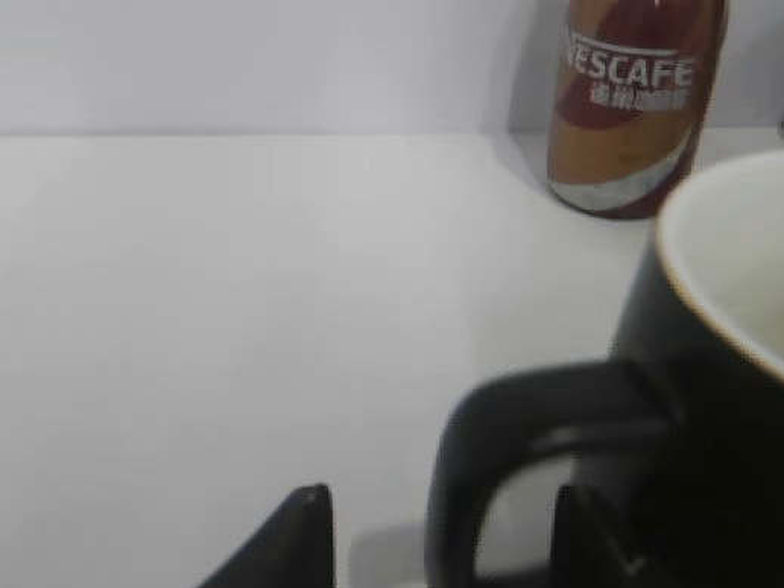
In which direction, leftward or rightward from the camera, would a sideways sweep of the black handle at pixel <520, 421> bring it into contact with the narrower dark mug at pixel <725, 581>?
A. leftward
B. rightward
Answer: B. rightward
In Hebrew reading order, which of the narrower dark mug at pixel <725, 581> or the black handle at pixel <520, 421> would be read first?
A. the narrower dark mug
B. the black handle
Answer: A. the narrower dark mug
